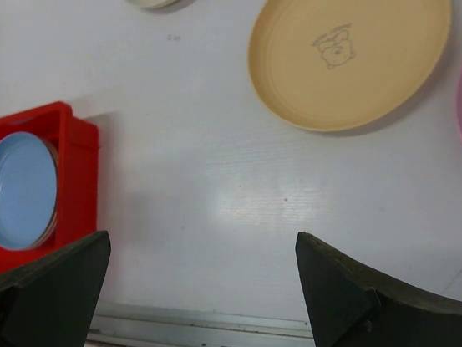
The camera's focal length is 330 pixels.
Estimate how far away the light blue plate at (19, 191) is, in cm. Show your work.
Real span: about 19.7 cm
Edge pixels: (18, 132), (18, 250)
Span in the image = 250 - 132 = 118 px
Distance = focal length * real span / span in the image = 330 * 19.7 / 118 = 55.1 cm
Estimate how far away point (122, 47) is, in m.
0.523
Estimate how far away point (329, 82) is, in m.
0.361
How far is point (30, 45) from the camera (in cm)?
65.0
